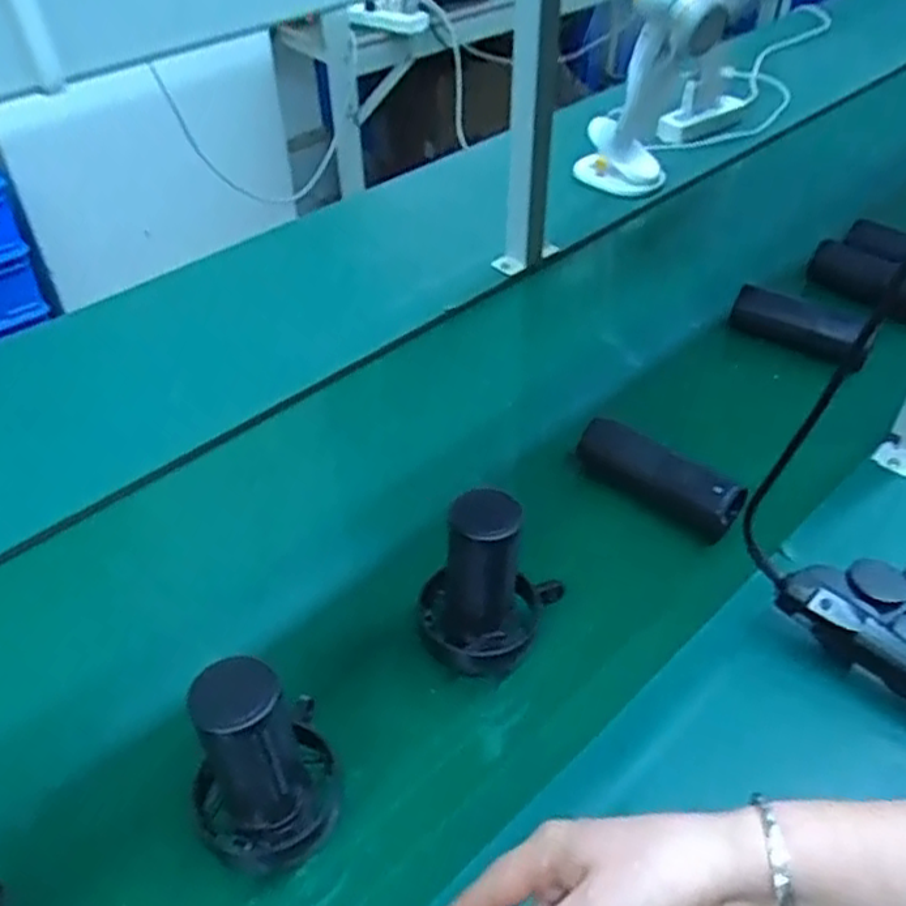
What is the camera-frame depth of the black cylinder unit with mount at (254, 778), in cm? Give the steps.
Edges: (259, 659), (259, 874)
True size parallel to the image plane ~ 14.2 cm
Apparent size = 874 - 659 = 215 px
Focal length ~ 840 px
Depth = focal length * true size / apparent size = 840 * 14.2 / 215 = 55.5 cm
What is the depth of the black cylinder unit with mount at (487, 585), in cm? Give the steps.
Edges: (492, 488), (492, 677)
True size parallel to the image plane ~ 14.3 cm
Apparent size = 677 - 488 = 189 px
Depth = focal length * true size / apparent size = 840 * 14.3 / 189 = 63.6 cm
